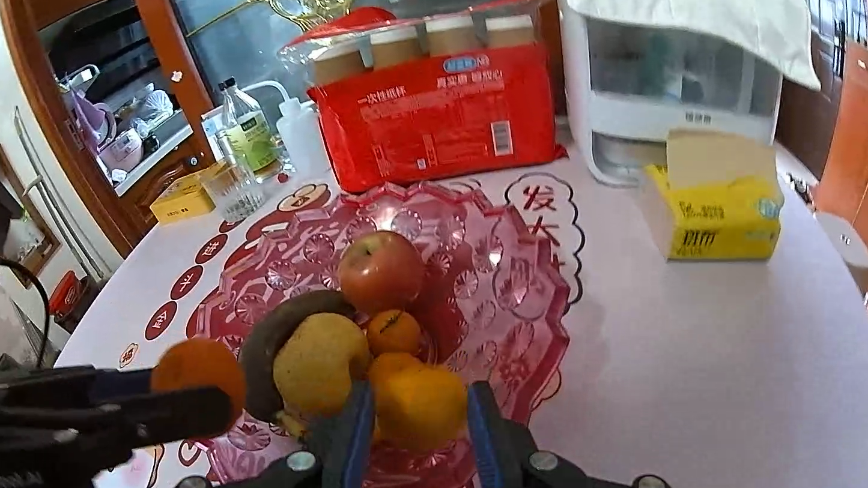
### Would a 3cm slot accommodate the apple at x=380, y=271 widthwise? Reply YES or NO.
NO.

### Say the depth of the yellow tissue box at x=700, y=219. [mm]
Approx. 239mm.

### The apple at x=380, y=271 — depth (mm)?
Approx. 264mm.

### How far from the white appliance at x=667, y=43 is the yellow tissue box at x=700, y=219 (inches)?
Approx. 7.0in.

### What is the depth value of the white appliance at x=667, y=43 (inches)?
Approx. 8.9in.

